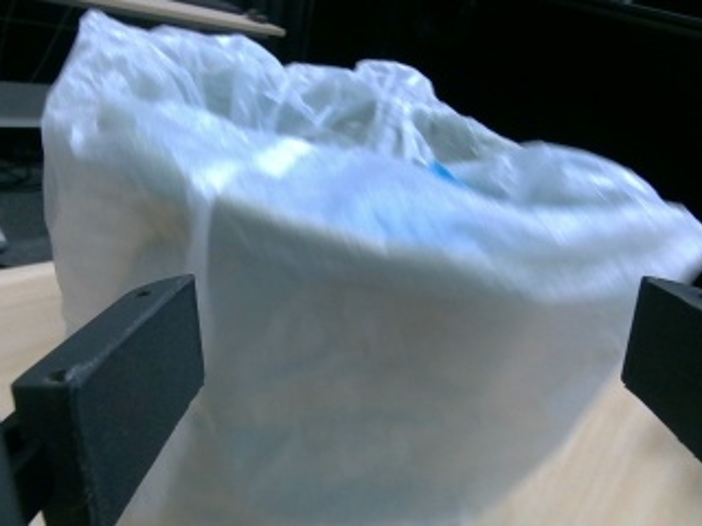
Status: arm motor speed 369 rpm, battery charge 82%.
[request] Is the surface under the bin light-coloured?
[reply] Yes, it's light-coloured.
[request] Range to the point at (x=156, y=424) (cm)?
[reply] 8.0 centimeters
[request] From where this photo was taken, how far away is the bagged bin at (x=343, y=329) (cm)?
[reply] 14.7 centimeters
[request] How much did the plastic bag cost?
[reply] Can't tell from the photo.
[request] Is the distance from the camera to the point at (x=233, y=325) smaller than the distance from the camera to the point at (x=20, y=36)?
[reply] Yes
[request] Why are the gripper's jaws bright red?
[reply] They aren't red; they're black.
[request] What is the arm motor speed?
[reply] 369 rpm
